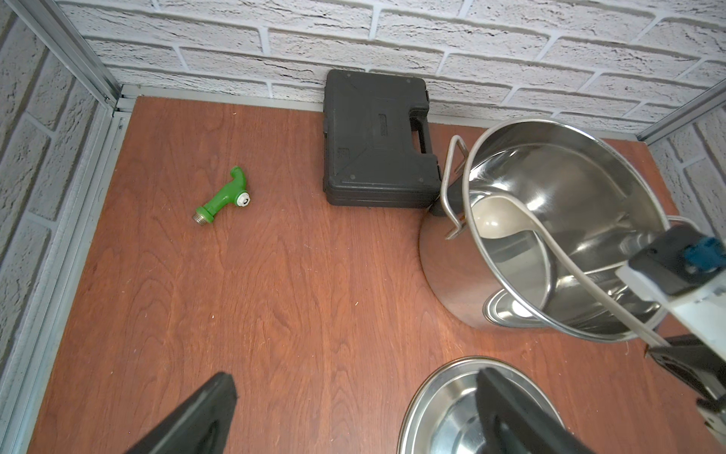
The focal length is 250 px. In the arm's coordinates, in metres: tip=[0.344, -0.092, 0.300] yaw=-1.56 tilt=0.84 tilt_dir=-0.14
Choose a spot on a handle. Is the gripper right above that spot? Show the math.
Handle: at (444, 201)
Going straight down, the gripper lands at: (324, 346)
Offset right in the image ≈ 0.113 m
Offset up in the image ≈ 0.138 m
Image right, in the arm's axes = (cos(yaw), sin(yaw)) = (cos(-1.56), sin(-1.56)) = (0.011, -1.000)
Image up, in the arm's axes = (-sin(yaw), cos(yaw)) = (1.000, 0.011)
Move = offset right * image right + offset up * image up = 0.113 * (0.011, -1.000) + 0.138 * (1.000, 0.011) = (0.139, -0.111) m
Target = tip + move = (0.344, -0.092) + (0.139, -0.111) = (0.483, -0.203) m
Distance to move = sqrt(0.139^2 + (-0.111)^2) = 0.178 m
Lined up (within 0.02 m)? 0.178 >= 0.02, so no
